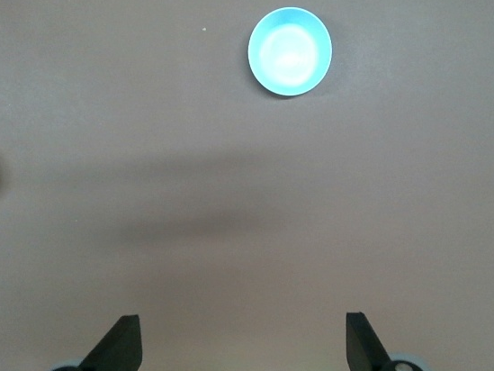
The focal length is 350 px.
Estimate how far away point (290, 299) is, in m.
0.629
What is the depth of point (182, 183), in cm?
58.7
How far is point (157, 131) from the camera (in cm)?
56.9
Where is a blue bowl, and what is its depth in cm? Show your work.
Position in the image: (289, 44)
Edges: (290, 7), (290, 95)
Size in pixels = 95 - 7 = 88 px
True size ~ 12.5 cm
Distance from the camera = focal length * true size / size in pixels = 350 * 12.5 / 88 = 49.7 cm
